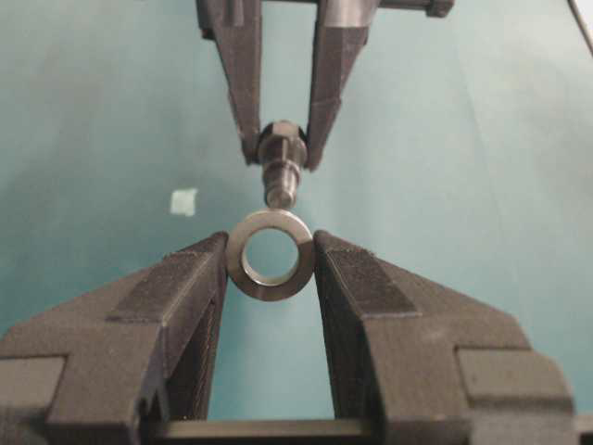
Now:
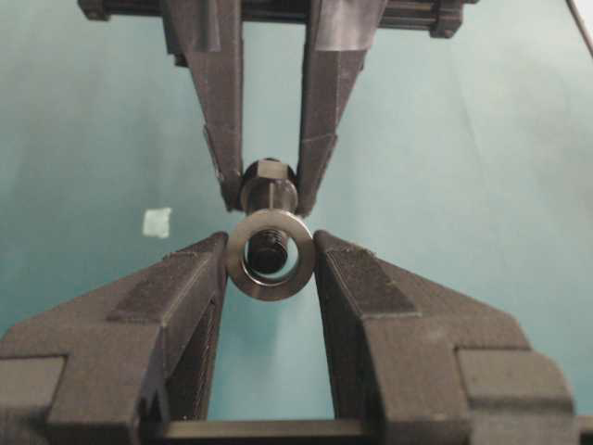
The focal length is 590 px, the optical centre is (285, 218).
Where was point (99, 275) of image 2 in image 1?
[132, 248]
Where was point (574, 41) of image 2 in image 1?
[574, 39]
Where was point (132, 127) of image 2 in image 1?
[159, 115]
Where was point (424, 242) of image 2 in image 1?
[430, 223]
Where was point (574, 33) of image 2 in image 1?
[574, 32]
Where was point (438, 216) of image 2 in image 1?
[444, 199]
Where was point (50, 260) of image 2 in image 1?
[87, 234]
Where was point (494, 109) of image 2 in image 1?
[496, 102]
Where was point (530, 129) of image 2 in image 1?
[531, 121]
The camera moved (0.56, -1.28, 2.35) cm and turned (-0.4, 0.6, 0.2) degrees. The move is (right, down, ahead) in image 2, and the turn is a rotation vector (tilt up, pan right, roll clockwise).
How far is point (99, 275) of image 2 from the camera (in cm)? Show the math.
In image 1: (132, 248)
Lens distortion: small
Without the rotation = (132, 248) rotated by (0.4, -0.6, -0.2) degrees = (126, 244)
Parallax in y = 244 - 275 = -31 px
Pixels from centre = 244 - 218 = 26 px
Depth = (focal length · move down - pixels from centre · move ahead) / parallax = (590 · (-1.28) - 26 · 2.35) / (-31) = (-755.2 - 61.1) / (-31) = -816.3 / (-31) = 26.3 cm
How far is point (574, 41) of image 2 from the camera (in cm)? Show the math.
In image 1: (574, 39)
Lens distortion: small
Without the rotation = (574, 39) rotated by (0.4, -0.6, -0.2) degrees = (566, 34)
Parallax in x = 566 - 574 = -8 px, too small to triangulate
Depth by eye ≈ 45.8 cm
